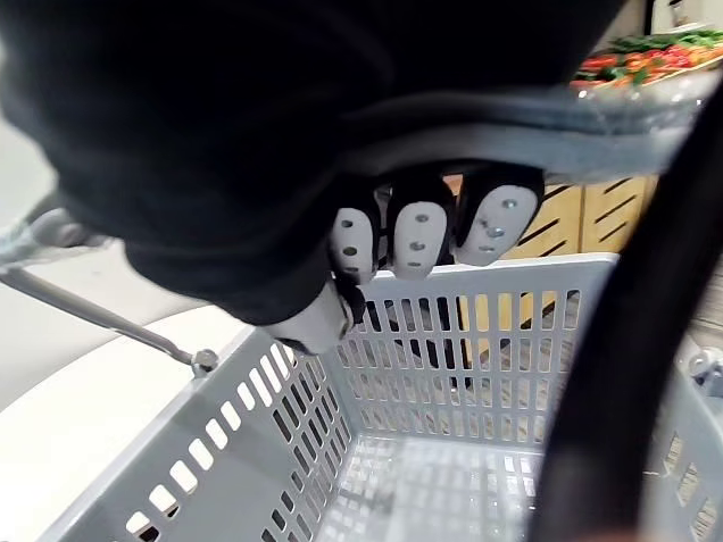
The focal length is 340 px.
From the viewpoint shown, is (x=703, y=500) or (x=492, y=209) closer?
(x=492, y=209)

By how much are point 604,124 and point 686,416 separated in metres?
0.154

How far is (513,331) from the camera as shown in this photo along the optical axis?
0.267 meters

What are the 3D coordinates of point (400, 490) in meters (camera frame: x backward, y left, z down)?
(-0.311, -0.036, 0.204)

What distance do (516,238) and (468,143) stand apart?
0.030 m

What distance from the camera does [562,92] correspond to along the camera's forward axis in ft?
0.220

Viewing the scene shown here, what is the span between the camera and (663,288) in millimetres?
69

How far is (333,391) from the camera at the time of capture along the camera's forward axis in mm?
321

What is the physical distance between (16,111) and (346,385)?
1.005 feet

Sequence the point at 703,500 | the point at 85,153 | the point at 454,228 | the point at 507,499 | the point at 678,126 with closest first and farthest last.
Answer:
the point at 85,153 < the point at 678,126 < the point at 454,228 < the point at 703,500 < the point at 507,499

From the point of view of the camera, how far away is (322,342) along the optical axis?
10.1 cm

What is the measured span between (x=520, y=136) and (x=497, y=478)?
0.325 meters

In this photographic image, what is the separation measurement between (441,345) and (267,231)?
251mm

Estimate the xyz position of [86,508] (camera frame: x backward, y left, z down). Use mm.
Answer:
(-141, 121, 105)

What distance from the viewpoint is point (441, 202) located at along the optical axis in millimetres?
82

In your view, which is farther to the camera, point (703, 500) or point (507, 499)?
point (507, 499)

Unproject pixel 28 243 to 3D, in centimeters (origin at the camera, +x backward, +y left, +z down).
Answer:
(-10.7, 10.7, -0.9)

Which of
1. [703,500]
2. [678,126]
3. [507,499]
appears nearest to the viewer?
[678,126]

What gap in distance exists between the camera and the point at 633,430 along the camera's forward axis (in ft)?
0.237

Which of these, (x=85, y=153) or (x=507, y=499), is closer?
(x=85, y=153)

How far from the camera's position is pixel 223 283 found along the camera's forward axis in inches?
2.81

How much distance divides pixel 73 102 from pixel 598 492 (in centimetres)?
11.6

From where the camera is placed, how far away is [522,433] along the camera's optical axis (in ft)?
1.027
